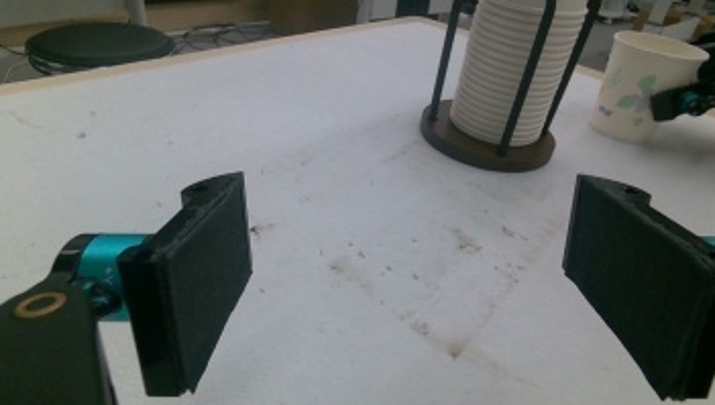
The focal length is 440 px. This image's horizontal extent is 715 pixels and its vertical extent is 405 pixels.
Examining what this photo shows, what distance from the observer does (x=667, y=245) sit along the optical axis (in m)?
0.073

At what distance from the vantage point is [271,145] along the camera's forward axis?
0.315m

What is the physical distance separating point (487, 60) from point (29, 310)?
0.978 ft

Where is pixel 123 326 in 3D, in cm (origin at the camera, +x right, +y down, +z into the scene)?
(-9.5, 5.0, 18.2)

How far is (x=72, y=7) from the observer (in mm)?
1770

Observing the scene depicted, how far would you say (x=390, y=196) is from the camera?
278 millimetres

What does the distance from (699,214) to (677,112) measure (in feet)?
0.350

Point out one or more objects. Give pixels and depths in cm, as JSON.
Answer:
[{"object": "single cup", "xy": [638, 88], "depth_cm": 36.4}]

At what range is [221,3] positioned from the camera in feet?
8.730

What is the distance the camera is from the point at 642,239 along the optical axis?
0.080m

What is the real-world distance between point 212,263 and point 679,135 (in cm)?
48.3

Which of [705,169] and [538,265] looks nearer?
[538,265]

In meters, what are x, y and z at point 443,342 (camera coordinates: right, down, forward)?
(0.037, 0.061, 0.190)

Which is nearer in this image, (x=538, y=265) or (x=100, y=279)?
(x=100, y=279)

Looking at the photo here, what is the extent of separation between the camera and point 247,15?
2801 millimetres

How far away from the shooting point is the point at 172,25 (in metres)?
2.558

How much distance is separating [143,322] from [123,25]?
1.350 meters

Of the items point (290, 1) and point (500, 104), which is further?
point (290, 1)
